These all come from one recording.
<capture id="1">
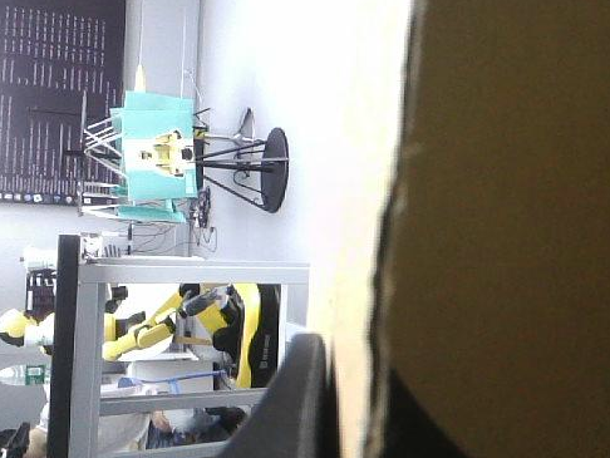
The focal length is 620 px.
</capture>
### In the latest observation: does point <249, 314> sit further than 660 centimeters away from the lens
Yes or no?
No.

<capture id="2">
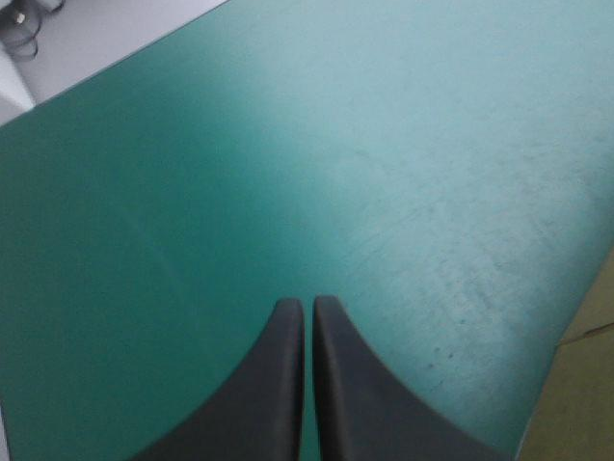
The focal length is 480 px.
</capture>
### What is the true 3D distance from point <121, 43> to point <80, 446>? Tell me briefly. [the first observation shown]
distance from point <121, 43> to point <80, 446> is roughly 374 centimeters

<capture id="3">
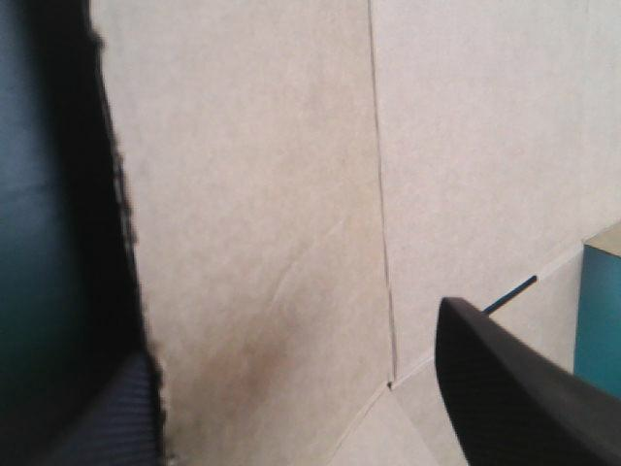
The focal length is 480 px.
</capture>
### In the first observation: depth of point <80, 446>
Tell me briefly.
Point <80, 446> sits 160 centimeters from the camera.

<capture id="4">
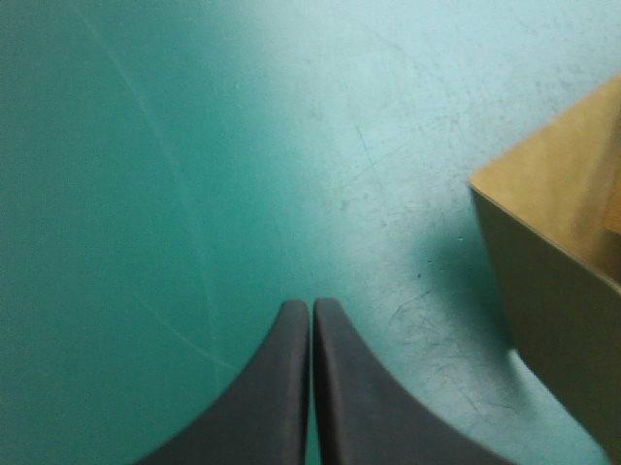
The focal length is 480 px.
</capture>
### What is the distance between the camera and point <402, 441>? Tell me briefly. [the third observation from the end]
The camera is separated from point <402, 441> by 6 centimeters.

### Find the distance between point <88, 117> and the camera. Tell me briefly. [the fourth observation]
Point <88, 117> appears at a camera distance of 30 centimeters.

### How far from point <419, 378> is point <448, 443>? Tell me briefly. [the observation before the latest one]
The distance separating point <448, 443> and point <419, 378> is roughly 5 centimeters.

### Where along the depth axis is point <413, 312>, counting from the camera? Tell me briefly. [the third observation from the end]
Measured from the camera, point <413, 312> is 26 centimeters away.

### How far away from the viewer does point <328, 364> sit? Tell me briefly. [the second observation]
Point <328, 364> is at a depth of 9 centimeters.

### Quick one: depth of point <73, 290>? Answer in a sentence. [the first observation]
Seen from the camera, point <73, 290> lies at a depth of 158 centimeters.

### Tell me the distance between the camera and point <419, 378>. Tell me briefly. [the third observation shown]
Point <419, 378> lies at roughly 21 centimeters from the camera.

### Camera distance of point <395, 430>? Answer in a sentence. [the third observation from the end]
From where the picture was taken, point <395, 430> is about 7 centimeters away.

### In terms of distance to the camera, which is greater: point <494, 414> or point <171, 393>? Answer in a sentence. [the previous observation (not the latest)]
Seen from the camera, of point <494, 414> and point <171, 393> the further one is point <171, 393>.

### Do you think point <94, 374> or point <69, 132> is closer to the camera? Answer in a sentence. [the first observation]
From the camera's viewpoint, the closer of point <94, 374> and point <69, 132> is point <94, 374>.

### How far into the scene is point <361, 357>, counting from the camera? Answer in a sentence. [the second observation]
As far as I can tell, point <361, 357> is 9 centimeters from the camera.

